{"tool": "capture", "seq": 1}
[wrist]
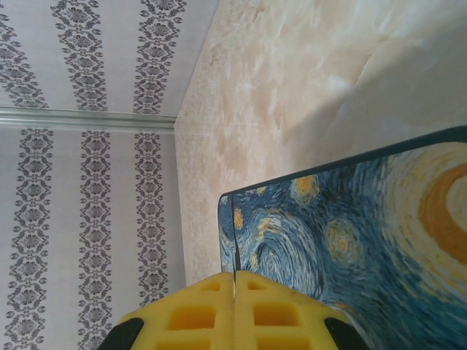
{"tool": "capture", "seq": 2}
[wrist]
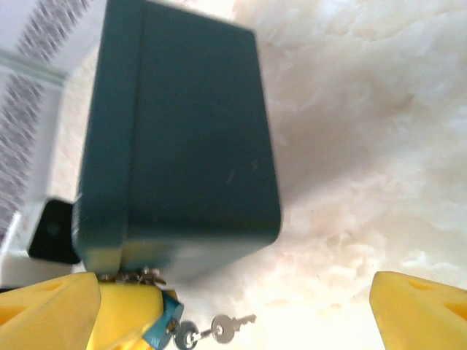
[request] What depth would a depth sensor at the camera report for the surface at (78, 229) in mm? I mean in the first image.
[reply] Roughly 689 mm from the viewpoint.
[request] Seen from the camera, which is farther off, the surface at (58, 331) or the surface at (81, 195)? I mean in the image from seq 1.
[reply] That's the surface at (81, 195).
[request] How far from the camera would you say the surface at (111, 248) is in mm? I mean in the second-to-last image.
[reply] Depth: 703 mm.
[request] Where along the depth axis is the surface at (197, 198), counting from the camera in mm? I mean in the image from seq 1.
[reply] That's 559 mm.
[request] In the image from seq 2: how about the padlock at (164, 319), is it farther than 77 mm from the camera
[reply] yes
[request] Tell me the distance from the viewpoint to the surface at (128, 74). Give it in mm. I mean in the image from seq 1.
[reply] Around 623 mm.
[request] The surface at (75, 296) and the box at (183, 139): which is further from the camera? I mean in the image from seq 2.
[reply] Probably the box at (183, 139).
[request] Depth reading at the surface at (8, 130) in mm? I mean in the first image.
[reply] Looks like 695 mm.
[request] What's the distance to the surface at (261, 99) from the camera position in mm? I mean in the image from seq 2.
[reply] It's roughly 137 mm from the lens.
